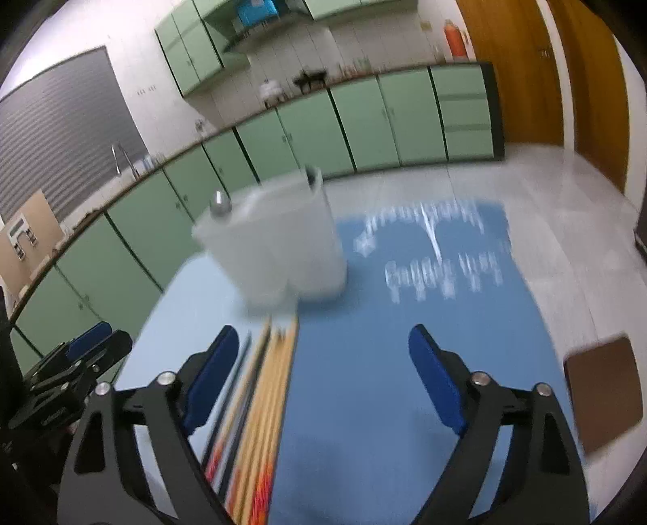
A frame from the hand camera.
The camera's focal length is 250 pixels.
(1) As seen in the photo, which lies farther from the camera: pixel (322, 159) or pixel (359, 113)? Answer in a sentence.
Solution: It would be pixel (322, 159).
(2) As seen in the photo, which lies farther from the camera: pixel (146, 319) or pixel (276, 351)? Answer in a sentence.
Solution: It would be pixel (146, 319).
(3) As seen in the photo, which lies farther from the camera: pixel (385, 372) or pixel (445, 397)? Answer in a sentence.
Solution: It would be pixel (385, 372).
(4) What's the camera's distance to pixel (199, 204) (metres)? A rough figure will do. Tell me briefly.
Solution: Roughly 1.6 m from the viewpoint.
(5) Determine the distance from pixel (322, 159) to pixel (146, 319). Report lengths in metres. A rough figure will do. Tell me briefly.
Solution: ~1.7 m
